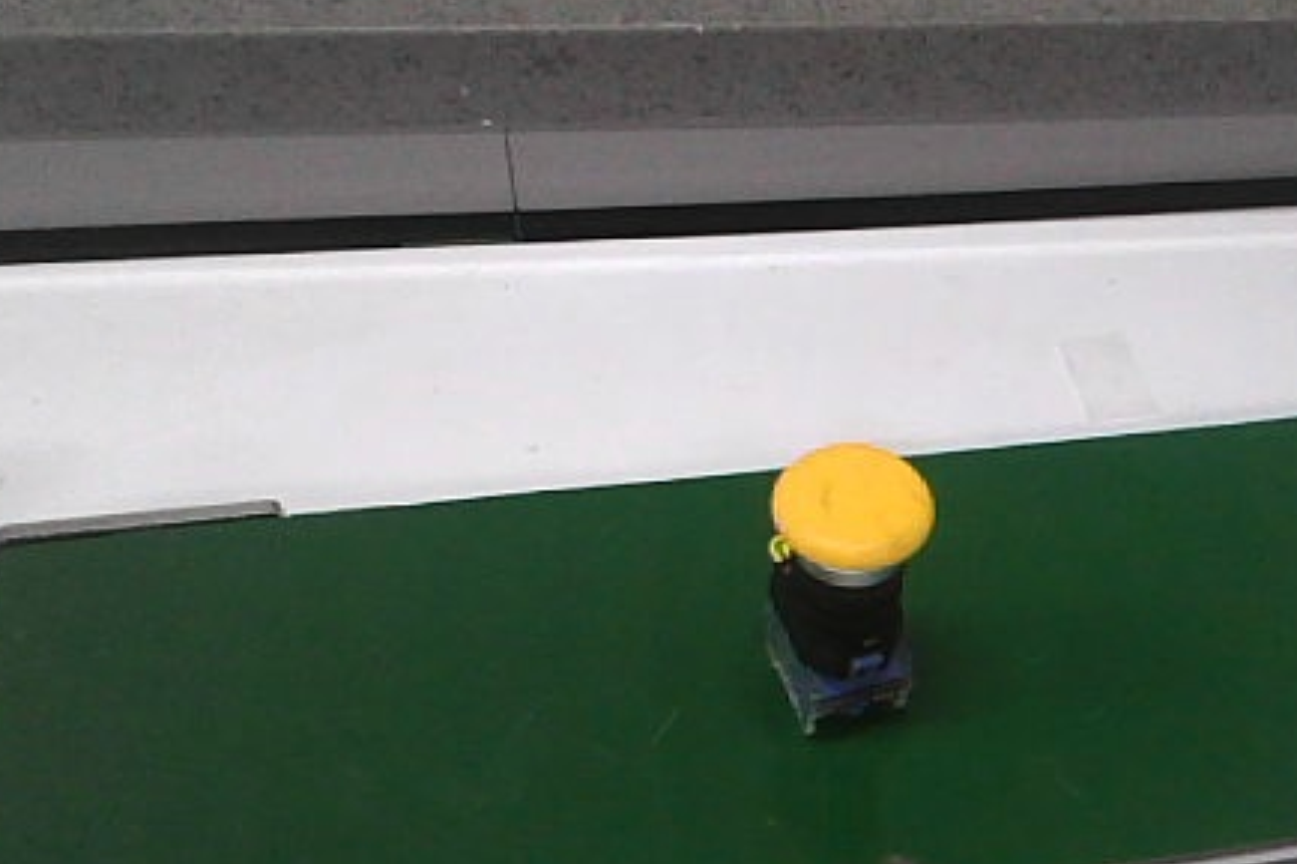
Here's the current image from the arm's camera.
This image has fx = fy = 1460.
The estimated width of the yellow button seen at (853,509) is 1.5 inches.
The estimated depth of the yellow button seen at (853,509) from the camera is 13.1 inches.
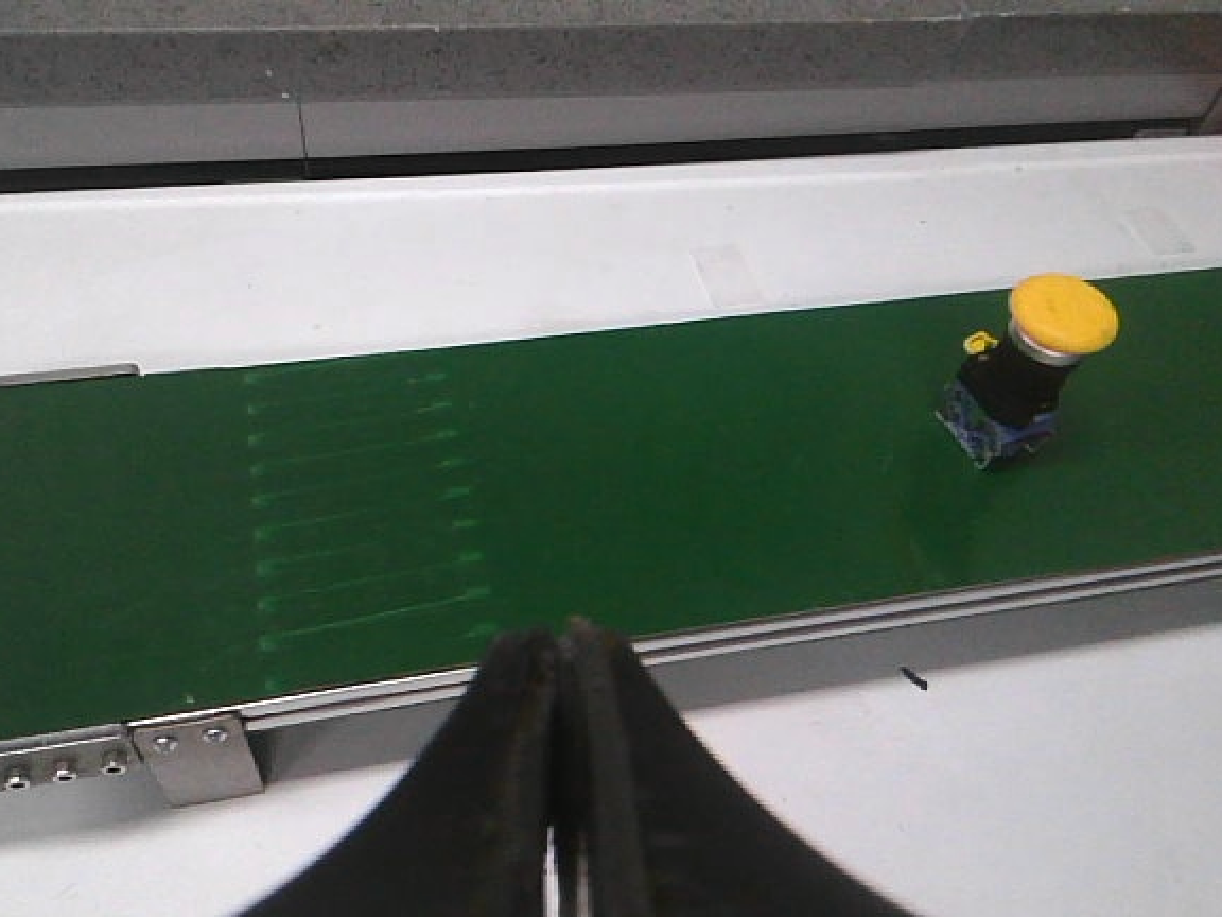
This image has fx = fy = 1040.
The estimated depth of the yellow button seen at (1059,308) from the camera is 15.0 inches.
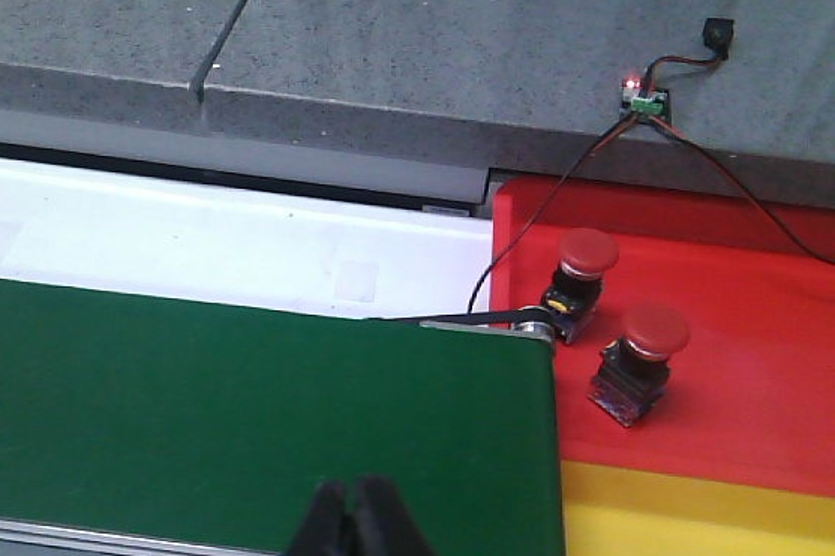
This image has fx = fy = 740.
The estimated depth of the red button seen at (657,330) from the camera is 16.6 inches.
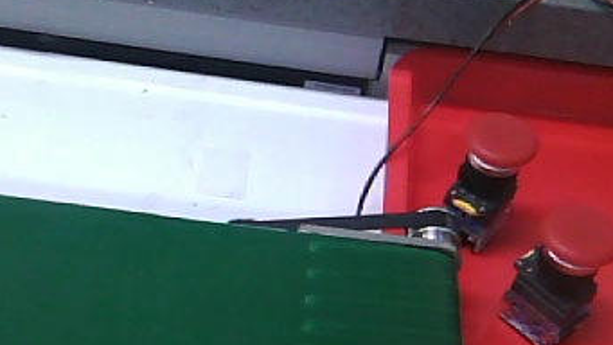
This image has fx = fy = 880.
The estimated depth of the red button seen at (579,236) from the camera is 16.7 inches.
